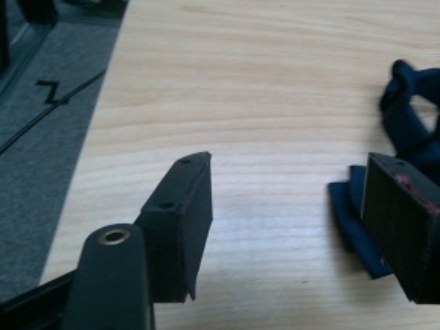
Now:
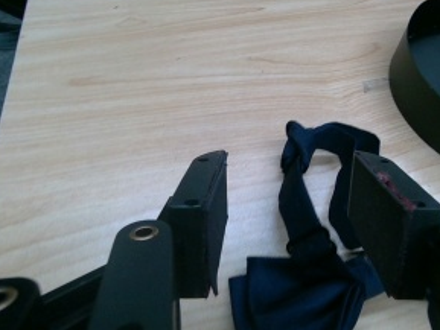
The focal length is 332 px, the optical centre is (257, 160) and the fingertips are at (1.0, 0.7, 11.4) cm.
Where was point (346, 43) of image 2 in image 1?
out of view
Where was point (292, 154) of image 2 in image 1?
[397, 90]
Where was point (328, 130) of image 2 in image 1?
[431, 75]
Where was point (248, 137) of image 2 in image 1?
[347, 77]
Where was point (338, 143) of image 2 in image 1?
[439, 91]
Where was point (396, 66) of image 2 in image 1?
out of view
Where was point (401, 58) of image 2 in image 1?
out of view
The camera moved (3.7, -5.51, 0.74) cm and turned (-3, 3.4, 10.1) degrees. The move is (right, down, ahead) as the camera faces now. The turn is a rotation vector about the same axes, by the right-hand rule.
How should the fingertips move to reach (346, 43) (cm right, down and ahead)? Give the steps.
In image 1: out of view, so can't triangulate
Estimated depth: about 24.4 cm
Right of the camera = (x - centre x) * depth / focal length = (346 - 257) * 24.4 / 332 = 6.5 cm
Down from the camera = (y - centre y) * depth / focal length = (43 - 160) * 24.4 / 332 = -8.6 cm
From the fingertips = (right, down, depth) - fingertips = (6.5, -8.6, 24.4) - (1.0, 0.7, 11.4) = (5.5, -9.3, 13.0) cm
If I closed now, would that point be between the fingertips? no
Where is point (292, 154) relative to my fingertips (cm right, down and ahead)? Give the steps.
In image 1: (397, 90)
Lens distortion: small
With the camera's turn undone = (397, 90) rotated by (3, -3.4, -10.1) degrees = (361, 52)
Disparity in y = 52 - 154 = -102 px
Pixels from centre = 52 - 160 = -108 px
Depth = (focal length * move down - pixels from centre * move ahead) / disparity = (332 * (-5.51) - (-108) * 0.74) / (-102) = (-1829.32 - (-79.92)) / (-102) = -1749.4 / (-102) = 17.2 cm
Right of the camera = (x - centre x) * depth / focal length = (292 - 257) * 17.2 / 332 = 1.8 cm
Down from the camera = (y - centre y) * depth / focal length = (154 - 160) * 17.2 / 332 = -0.3 cm
From the fingertips = (right, down, depth) - fingertips = (1.8, -0.3, 17.2) - (1.0, 0.7, 11.4) = (0.8, -1.0, 5.8) cm
If I closed now, would that point be between the fingertips? no
